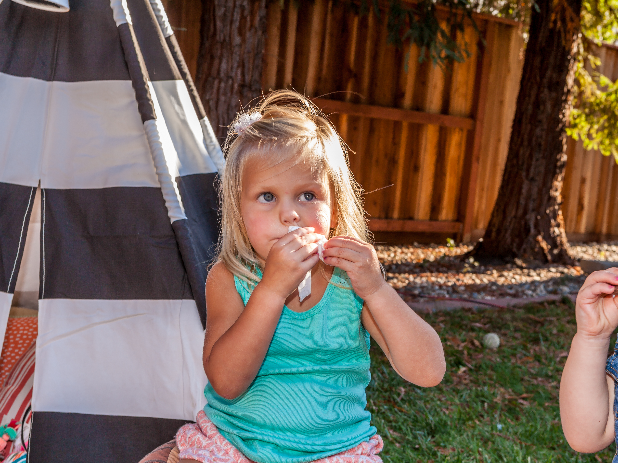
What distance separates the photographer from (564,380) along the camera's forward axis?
4.28ft

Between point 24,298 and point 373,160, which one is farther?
point 373,160

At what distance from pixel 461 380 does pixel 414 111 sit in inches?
164

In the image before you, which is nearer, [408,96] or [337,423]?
[337,423]

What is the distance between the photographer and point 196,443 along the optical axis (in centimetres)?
146

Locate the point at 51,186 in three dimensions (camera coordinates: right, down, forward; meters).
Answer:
(-0.86, -0.15, 1.94)

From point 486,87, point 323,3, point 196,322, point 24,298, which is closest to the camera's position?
point 196,322

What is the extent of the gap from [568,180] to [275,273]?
7678 mm

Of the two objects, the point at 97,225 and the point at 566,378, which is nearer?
the point at 566,378

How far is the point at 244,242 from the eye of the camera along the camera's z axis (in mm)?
1556

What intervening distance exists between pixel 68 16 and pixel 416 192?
17.2 ft

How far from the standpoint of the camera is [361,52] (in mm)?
6286

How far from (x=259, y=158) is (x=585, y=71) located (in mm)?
6386

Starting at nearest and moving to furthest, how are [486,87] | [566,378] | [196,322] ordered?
[566,378] → [196,322] → [486,87]

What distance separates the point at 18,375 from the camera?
2.35 metres

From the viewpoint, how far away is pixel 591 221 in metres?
8.47

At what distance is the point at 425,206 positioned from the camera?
6981mm

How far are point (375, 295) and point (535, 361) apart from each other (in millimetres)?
2478

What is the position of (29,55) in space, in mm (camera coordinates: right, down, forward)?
(-964, -605, 1992)

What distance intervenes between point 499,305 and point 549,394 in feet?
5.34

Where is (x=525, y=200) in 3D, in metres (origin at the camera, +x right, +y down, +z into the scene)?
(2.19, -0.31, 5.85)

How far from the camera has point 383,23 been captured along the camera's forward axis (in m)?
6.24

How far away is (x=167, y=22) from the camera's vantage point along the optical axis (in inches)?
91.8
